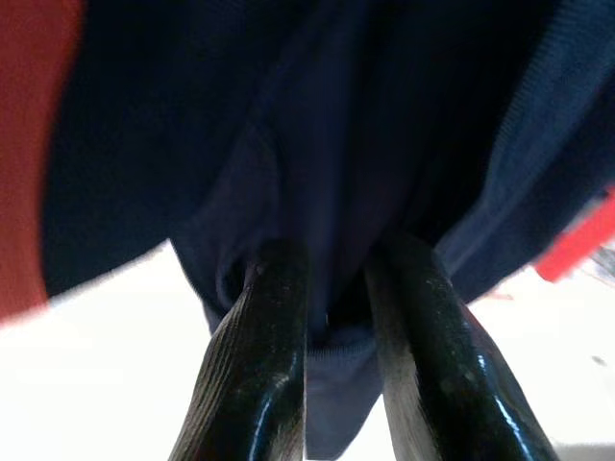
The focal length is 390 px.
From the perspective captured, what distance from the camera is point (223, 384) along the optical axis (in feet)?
0.179

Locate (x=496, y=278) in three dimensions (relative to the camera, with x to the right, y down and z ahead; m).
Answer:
(0.063, 0.016, 0.130)

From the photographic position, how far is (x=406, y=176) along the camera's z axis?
3.98 inches

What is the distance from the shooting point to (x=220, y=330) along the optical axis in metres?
0.064

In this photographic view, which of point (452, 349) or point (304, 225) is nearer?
point (452, 349)

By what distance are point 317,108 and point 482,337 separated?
0.062m

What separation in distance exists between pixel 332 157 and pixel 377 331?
0.047 m

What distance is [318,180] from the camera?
105 mm

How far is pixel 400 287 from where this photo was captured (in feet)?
0.232

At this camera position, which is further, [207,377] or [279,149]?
[279,149]

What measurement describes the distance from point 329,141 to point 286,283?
44 mm

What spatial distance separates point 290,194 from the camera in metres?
0.106

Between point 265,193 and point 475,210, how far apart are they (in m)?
0.054

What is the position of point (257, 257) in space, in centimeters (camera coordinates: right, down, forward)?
(-1.1, 0.6, 8.3)

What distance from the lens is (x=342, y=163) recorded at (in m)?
0.104

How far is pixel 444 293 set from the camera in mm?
67

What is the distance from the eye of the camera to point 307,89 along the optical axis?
0.090m

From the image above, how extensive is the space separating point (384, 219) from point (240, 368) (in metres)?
0.062

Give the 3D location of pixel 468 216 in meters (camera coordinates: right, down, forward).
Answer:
(0.039, -0.003, 0.095)

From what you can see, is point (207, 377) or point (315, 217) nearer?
point (207, 377)
